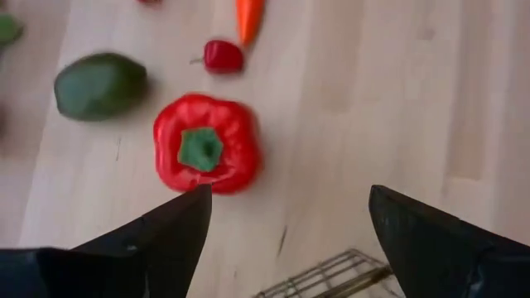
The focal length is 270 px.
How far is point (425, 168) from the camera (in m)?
0.245
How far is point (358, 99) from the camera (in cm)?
25.1
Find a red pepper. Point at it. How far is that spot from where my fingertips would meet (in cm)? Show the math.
Where the fingertips would meet: pixel (292, 198), depth ≈ 11.0 cm
Red pepper: pixel (207, 142), depth ≈ 17.4 cm
Forward = object depth - fingertip depth = 17.4 - 11.0 = 6.4 cm
Right of the fingertips ≈ -4.9 cm
Down from the fingertips ≈ -2.5 cm
Straight-line distance = √(forward² + right² + down²) = √(6.4² + (-4.9)² + (-2.5)²) = 8.4 cm
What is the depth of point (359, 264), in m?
0.240
